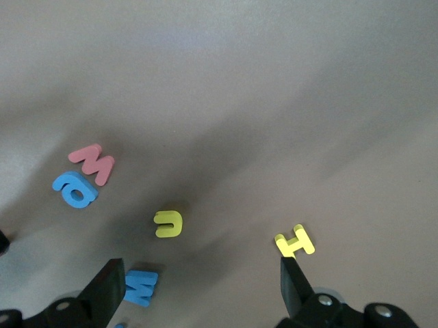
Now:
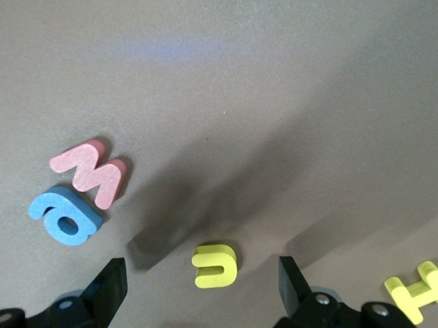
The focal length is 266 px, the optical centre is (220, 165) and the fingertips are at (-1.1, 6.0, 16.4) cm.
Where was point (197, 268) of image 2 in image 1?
[157, 224]
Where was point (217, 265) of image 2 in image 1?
[170, 222]
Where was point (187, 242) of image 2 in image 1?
[151, 207]
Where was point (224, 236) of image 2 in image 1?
[175, 205]
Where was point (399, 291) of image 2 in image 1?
[280, 241]
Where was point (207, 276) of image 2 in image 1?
[163, 229]
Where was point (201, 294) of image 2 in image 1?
[159, 242]
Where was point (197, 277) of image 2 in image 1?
[157, 230]
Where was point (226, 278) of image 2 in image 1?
[175, 231]
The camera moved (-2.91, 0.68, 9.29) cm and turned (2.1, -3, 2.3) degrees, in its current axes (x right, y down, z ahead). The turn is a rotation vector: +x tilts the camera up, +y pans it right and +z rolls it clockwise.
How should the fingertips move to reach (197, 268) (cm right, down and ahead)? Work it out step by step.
In image 1: (157, 224)
Lens distortion: small
With the camera's turn undone = (157, 224) rotated by (-2.1, 3, -2.3) degrees = (174, 236)
Disparity in y = 236 − 268 = -32 px
Pixels from centre = 236 − 165 = 71 px
Depth = (focal length × move down − pixels from centre × move ahead) / disparity = (266 × 0.68 − 71 × 9.29) / (-32) = (180.88 − 659.59) / (-32) = -478.71 / (-32) = 15.0 cm
Right of the camera = (x − centre x) × depth / focal length = (197 − 220) × 15.0 / 266 = -1.3 cm
Down from the camera = (y − centre y) × depth / focal length = (268 − 165) × 15.0 / 266 = 5.8 cm
From the fingertips = (right, down, depth) − fingertips = (-1.3, 5.8, 15.0) − (-1.1, 6.0, 16.4) = (-0.2, -0.2, -1.4) cm
Is that point where the fingertips would close? yes
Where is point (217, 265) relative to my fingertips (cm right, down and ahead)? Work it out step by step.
In image 1: (170, 222)
Lens distortion: small
With the camera's turn undone = (170, 222) rotated by (-2.1, 3, -2.3) degrees = (186, 233)
Disparity in y = 233 − 265 = -32 px
Pixels from centre = 233 − 165 = 68 px
Depth = (focal length × move down − pixels from centre × move ahead) / disparity = (266 × 0.68 − 68 × 9.29) / (-32) = (180.88 − 631.72) / (-32) = -450.84 / (-32) = 14.1 cm
Right of the camera = (x − centre x) × depth / focal length = (217 − 220) × 14.1 / 266 = -0.2 cm
Down from the camera = (y − centre y) × depth / focal length = (265 − 165) × 14.1 / 266 = 5.3 cm
From the fingertips = (right, down, depth) − fingertips = (-0.2, 5.3, 14.1) − (-1.1, 6.0, 16.4) = (0.9, -0.7, -2.3) cm
Is that point where the fingertips would close? yes
